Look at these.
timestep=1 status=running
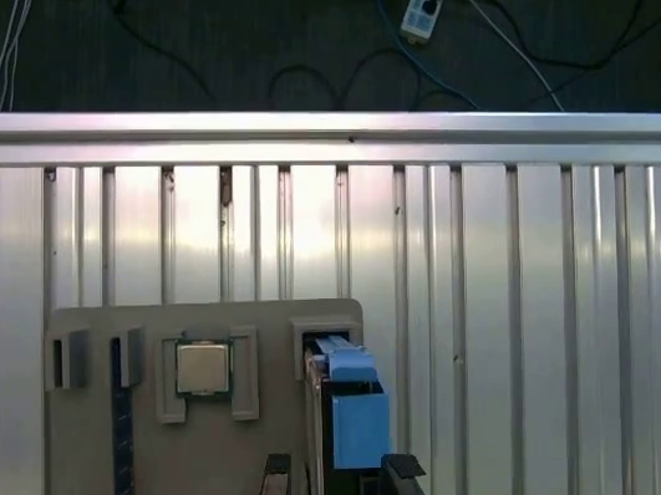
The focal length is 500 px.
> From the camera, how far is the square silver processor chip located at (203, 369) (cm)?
31.3
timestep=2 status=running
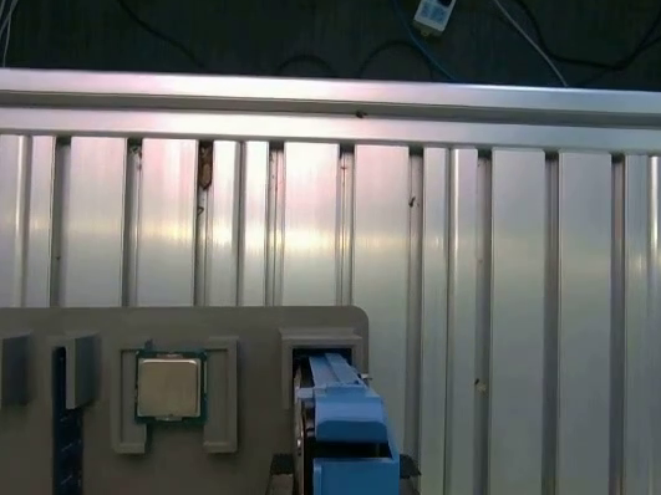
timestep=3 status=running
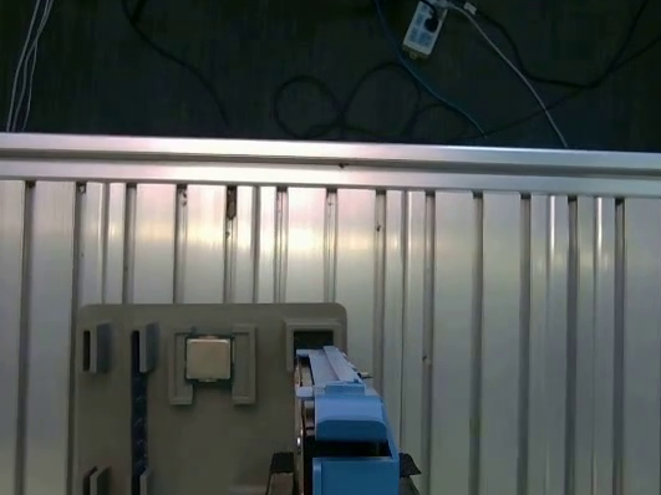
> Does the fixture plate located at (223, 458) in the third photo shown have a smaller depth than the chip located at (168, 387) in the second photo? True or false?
False
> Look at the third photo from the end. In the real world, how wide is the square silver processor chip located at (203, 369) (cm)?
3.3
